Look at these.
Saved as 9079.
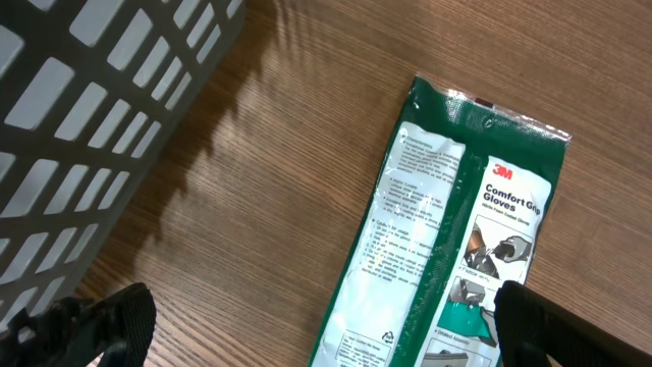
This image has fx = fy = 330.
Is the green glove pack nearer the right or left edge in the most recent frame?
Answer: right
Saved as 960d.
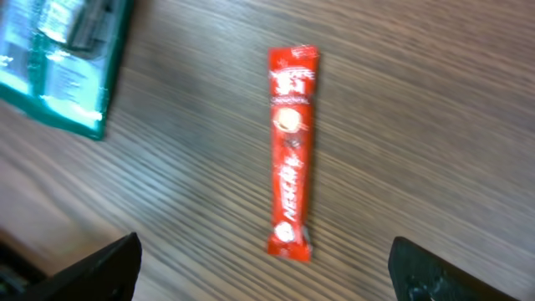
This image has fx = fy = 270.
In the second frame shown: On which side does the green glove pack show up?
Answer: left
